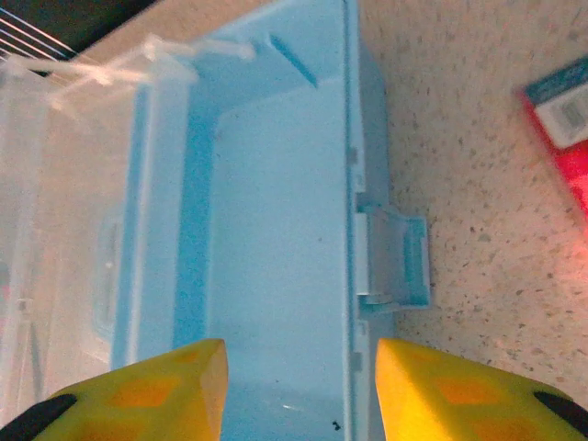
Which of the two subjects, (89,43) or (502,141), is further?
(89,43)

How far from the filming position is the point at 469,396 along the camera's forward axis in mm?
71

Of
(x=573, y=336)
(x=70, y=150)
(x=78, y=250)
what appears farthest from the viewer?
(x=70, y=150)

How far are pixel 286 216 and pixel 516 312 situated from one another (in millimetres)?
141

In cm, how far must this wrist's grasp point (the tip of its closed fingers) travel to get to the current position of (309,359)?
13.4

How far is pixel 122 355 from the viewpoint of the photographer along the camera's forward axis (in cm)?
20.6

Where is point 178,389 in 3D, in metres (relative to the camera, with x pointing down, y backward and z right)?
(0.030, -0.066, -0.021)

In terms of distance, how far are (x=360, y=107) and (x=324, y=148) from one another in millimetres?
86

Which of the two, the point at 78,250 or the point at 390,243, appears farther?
the point at 78,250

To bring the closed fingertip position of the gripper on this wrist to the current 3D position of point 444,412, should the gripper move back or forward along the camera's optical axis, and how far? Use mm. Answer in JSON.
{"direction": "back", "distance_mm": 36}

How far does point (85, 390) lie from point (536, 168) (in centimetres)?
19.8

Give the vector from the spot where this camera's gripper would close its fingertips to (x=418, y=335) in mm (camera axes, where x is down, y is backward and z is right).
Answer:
(24, -96, 64)

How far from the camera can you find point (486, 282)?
6.97 inches

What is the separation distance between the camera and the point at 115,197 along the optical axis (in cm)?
35.3

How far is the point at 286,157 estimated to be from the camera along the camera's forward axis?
24.9 cm

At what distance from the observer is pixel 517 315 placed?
16.8cm

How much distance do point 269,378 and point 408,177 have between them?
0.152 metres

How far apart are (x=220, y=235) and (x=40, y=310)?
0.901 feet

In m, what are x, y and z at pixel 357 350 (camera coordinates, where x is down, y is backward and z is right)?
(0.047, -0.135, 0.023)

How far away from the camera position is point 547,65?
0.582ft

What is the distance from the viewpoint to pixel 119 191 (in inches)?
13.76

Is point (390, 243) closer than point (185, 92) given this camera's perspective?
Yes

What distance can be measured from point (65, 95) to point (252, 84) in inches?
4.86

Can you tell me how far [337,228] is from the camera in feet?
0.727

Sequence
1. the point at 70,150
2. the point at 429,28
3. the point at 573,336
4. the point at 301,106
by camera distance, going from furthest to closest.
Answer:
the point at 70,150
the point at 301,106
the point at 429,28
the point at 573,336

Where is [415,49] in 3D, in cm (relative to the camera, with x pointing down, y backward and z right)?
(-10.5, -21.5, 7.2)

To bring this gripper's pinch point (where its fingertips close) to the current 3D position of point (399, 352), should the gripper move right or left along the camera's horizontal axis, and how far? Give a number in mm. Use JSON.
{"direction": "right", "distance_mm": 22}
